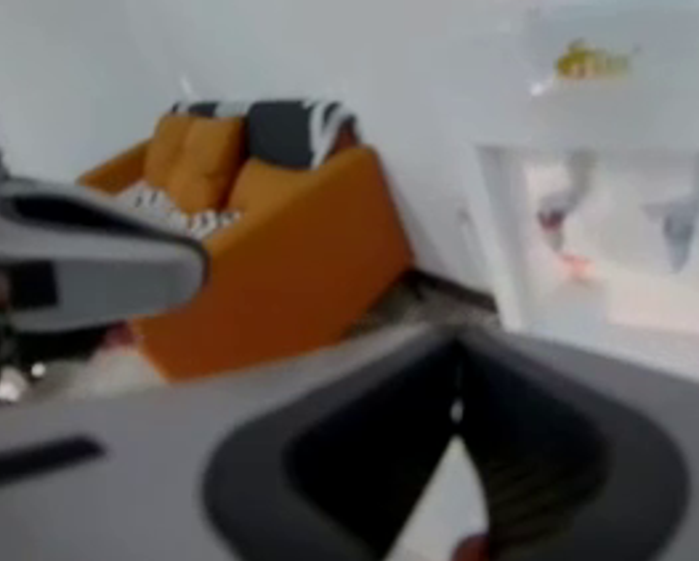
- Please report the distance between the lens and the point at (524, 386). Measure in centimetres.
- 8.2 cm
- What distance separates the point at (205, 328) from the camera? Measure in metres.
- 0.862 m
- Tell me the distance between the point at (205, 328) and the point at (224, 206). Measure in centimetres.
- 57.0 cm
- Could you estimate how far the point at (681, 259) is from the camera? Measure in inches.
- 9.9 in
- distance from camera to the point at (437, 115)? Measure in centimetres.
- 73.9 cm
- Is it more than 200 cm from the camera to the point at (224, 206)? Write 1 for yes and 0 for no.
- 0
